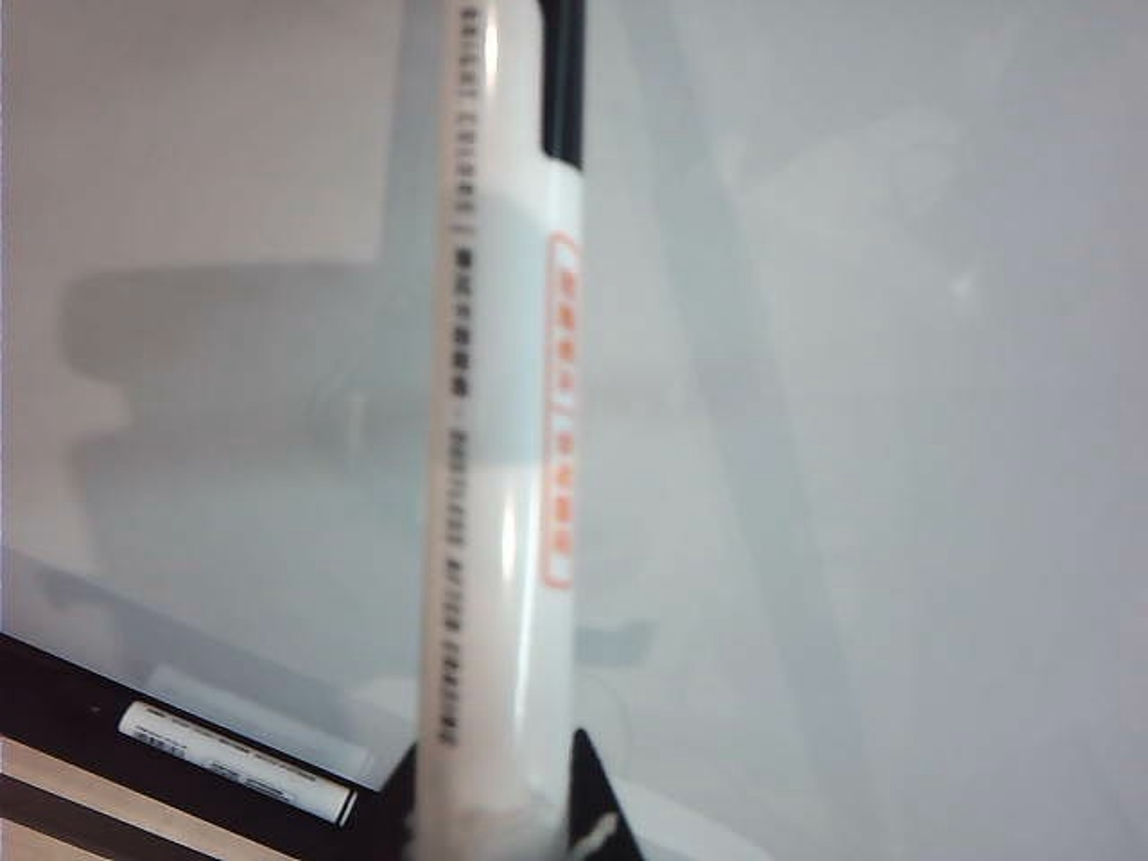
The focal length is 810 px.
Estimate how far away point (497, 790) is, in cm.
7.6
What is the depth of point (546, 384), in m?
0.080
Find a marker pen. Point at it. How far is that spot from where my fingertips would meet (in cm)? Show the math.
Where the fingertips would meet: pixel (508, 745), depth ≈ 9.6 cm
Marker pen: pixel (494, 449), depth ≈ 7.8 cm
Forward = object depth - fingertip depth = 7.8 - 9.6 = -1.8 cm
Right of the fingertips ≈ 0.0 cm
Down from the fingertips ≈ -3.5 cm
Distance = √(forward² + right² + down²) = √((-1.8)² + 0.0² + (-3.5)²) = 3.9 cm
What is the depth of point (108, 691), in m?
0.358
